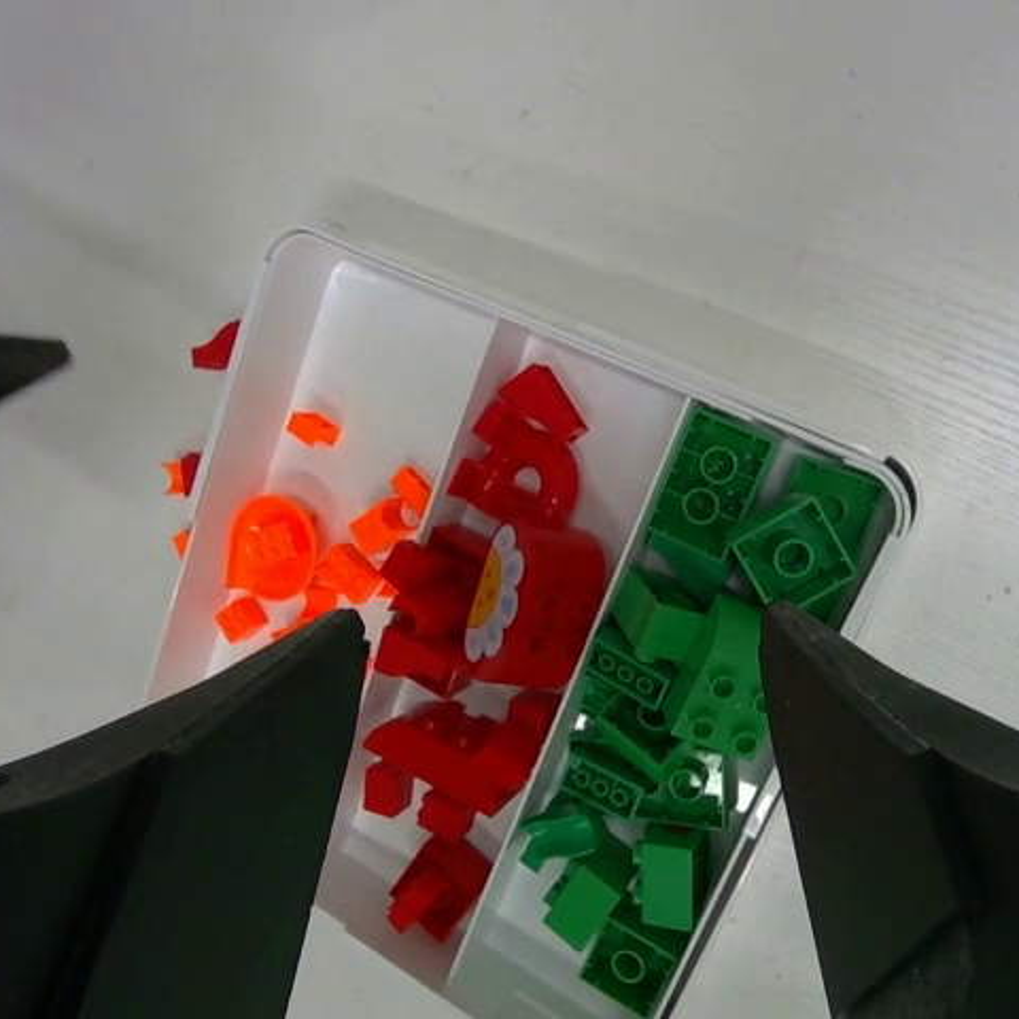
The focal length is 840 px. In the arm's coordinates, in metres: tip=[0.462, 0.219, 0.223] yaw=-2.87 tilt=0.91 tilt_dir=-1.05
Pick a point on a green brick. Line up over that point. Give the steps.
Green brick: at (790, 553)
Where the gripper would land: (712, 566)
Gap right in the image ≈ 0.027 m
Gap up in the image ≈ 0.005 m
Image right, in the arm's axes = (cos(yaw), sin(yaw)) = (cos(-2.87), sin(-2.87)) = (-0.963, -0.268)
Image up, in the arm's axes = (-sin(yaw), cos(yaw)) = (0.268, -0.963)
Move = gap right × image right + gap up × image up = 0.027 × (-0.963, -0.268) + 0.005 × (0.268, -0.963) = (-0.025, -0.012) m
New position = tip + move = (0.462, 0.219) + (-0.025, -0.012) = (0.437, 0.207) m
Length of the move = √((-0.025)² + (-0.012)²) = 0.028 m
Lined up to begin with (within 0.02 m)? 0.028 ≥ 0.02, so no
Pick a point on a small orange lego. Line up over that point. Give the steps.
Small orange lego: at (311, 425)
Where the gripper would land: (712, 566)
Gap right in the image ≈ -0.176 m
Gap up in the image ≈ 0.058 m
Image right, in the arm's axes = (cos(yaw), sin(yaw)) = (cos(-2.87), sin(-2.87)) = (-0.963, -0.268)
Image up, in the arm's axes = (-sin(yaw), cos(yaw)) = (0.268, -0.963)
Move = gap right × image right + gap up × image up = -0.176 × (-0.963, -0.268) + 0.058 × (0.268, -0.963) = (0.185, -0.009) m
New position = tip + move = (0.462, 0.219) + (0.185, -0.009) = (0.647, 0.210) m
Length of the move = √(0.185² + (-0.009)²) = 0.185 m
Lined up to begin with (within 0.02 m)? 0.185 ≥ 0.02, so no
